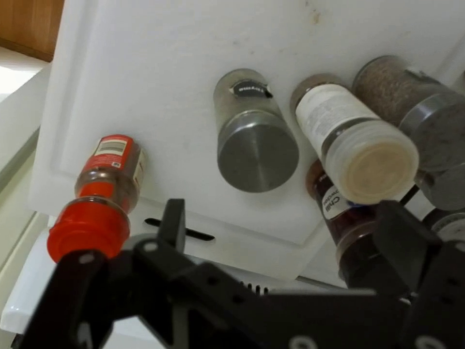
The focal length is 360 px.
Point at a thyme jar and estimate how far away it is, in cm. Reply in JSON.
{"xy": [257, 146], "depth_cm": 18.9}
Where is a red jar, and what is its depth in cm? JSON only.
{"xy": [100, 203], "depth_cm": 21.1}
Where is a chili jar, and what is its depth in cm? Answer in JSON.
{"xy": [341, 215], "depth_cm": 25.3}
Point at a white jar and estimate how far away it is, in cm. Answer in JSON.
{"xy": [340, 128], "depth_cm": 19.4}
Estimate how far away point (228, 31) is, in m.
0.247
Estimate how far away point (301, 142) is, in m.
0.295
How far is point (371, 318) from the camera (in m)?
0.087
